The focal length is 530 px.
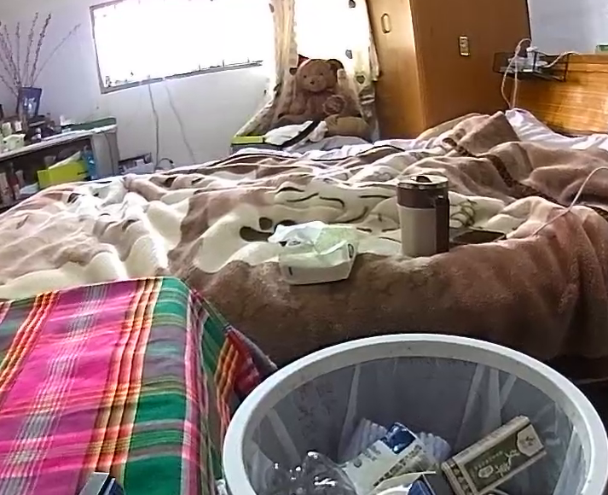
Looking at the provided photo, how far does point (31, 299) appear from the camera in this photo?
0.566 metres

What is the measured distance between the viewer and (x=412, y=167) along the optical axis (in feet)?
4.196

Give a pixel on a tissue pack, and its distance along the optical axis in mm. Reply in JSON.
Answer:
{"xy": [316, 257], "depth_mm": 722}

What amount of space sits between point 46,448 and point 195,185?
1.129 meters

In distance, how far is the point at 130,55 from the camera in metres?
2.616

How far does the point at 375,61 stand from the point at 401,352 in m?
2.460

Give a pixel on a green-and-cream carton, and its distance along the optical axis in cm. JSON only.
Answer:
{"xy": [495, 462], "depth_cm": 31.7}

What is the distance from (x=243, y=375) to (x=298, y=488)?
0.350 metres

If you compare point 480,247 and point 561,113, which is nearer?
point 480,247

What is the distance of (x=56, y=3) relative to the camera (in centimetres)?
245.5

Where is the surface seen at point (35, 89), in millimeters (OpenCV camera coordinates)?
(-1431, -939, 2553)

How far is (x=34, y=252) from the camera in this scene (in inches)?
38.58

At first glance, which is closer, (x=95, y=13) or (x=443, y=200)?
(x=443, y=200)

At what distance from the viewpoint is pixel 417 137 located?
210.5 centimetres

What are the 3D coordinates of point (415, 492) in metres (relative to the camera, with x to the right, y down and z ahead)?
(0.026, 0.053, 0.105)

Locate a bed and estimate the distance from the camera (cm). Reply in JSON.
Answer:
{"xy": [529, 248], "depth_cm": 74.8}

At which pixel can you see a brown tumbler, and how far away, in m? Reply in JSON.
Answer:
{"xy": [423, 214], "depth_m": 0.785}

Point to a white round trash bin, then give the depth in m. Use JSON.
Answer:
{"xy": [572, 402], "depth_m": 0.301}

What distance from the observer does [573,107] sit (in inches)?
64.77

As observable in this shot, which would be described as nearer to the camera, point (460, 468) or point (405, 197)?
point (460, 468)

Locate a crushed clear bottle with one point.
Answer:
(312, 487)

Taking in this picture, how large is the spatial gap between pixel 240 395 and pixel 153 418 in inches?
11.82

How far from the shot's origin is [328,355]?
0.389 metres
